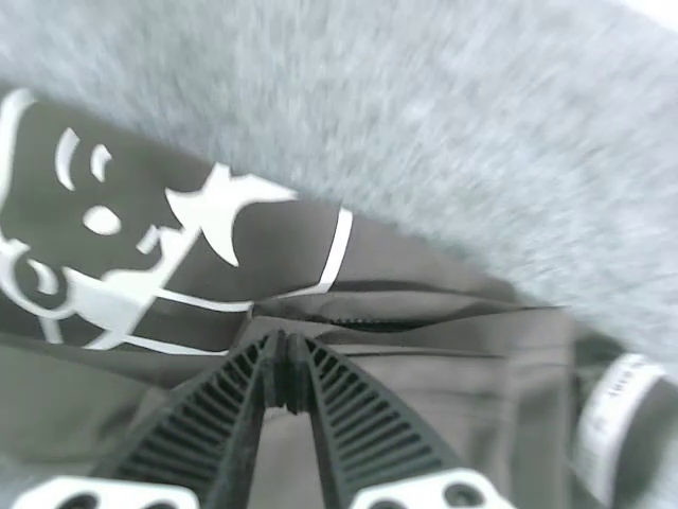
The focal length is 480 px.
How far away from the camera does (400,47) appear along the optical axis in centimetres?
22.4

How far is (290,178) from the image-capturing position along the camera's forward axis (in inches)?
8.03

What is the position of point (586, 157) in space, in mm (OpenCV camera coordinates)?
(113, -41, 216)

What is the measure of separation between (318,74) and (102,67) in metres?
0.095

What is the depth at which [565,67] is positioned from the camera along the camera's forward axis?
0.228 meters

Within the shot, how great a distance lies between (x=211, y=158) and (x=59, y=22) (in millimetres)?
97

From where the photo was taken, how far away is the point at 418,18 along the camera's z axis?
0.752 feet

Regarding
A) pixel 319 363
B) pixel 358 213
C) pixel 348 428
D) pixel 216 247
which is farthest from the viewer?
pixel 358 213

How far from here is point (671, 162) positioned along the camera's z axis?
218 millimetres

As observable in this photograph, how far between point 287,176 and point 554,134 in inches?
4.78

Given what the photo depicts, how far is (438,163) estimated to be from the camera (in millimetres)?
210

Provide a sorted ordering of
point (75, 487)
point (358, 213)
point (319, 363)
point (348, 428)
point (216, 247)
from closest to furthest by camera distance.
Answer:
point (75, 487) → point (348, 428) → point (319, 363) → point (216, 247) → point (358, 213)

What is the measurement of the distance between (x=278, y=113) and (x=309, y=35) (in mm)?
43

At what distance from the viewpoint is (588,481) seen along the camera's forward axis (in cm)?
15.8

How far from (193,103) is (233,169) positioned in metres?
0.036

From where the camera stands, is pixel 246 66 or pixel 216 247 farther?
pixel 246 66

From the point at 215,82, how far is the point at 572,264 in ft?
0.565

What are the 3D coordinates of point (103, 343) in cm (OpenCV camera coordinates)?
(-7.9, 3.2, 16.8)

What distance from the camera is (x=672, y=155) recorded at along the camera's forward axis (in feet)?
0.720

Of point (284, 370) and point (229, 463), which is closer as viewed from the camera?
point (229, 463)

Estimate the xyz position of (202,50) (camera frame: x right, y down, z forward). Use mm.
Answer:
(-58, -90, 218)

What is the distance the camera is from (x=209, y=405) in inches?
3.77

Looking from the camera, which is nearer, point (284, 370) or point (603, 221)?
point (284, 370)
